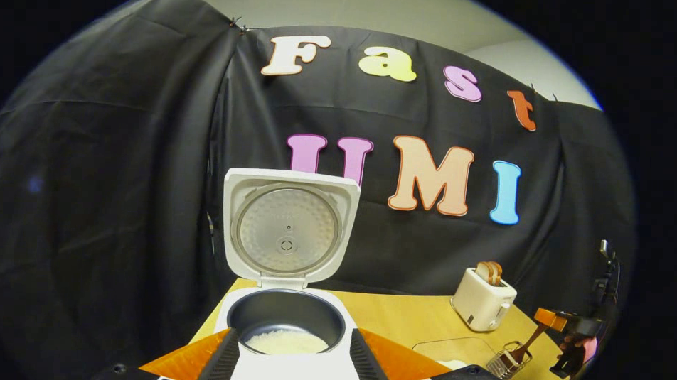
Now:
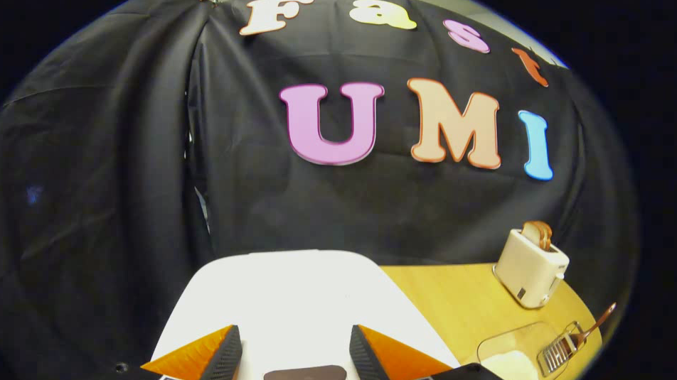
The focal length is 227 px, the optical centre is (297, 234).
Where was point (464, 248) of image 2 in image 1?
[428, 282]
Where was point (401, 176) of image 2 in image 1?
[378, 221]
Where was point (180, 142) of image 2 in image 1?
[202, 172]
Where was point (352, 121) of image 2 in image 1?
[343, 172]
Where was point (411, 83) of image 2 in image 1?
[396, 140]
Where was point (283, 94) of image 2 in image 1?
[290, 141]
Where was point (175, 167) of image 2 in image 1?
[194, 194]
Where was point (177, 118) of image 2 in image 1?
[201, 150]
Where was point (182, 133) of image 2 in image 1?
[203, 164]
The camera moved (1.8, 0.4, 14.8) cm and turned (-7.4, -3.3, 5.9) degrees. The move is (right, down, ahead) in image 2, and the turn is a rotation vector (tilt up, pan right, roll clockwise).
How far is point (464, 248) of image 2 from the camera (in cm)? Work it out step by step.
In image 1: (428, 282)
Lens distortion: too large to triangulate
Estimated depth ≈ 60.9 cm
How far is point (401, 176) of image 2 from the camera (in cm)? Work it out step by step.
In image 1: (378, 221)
Lens distortion: too large to triangulate
Estimated depth ≈ 57.9 cm
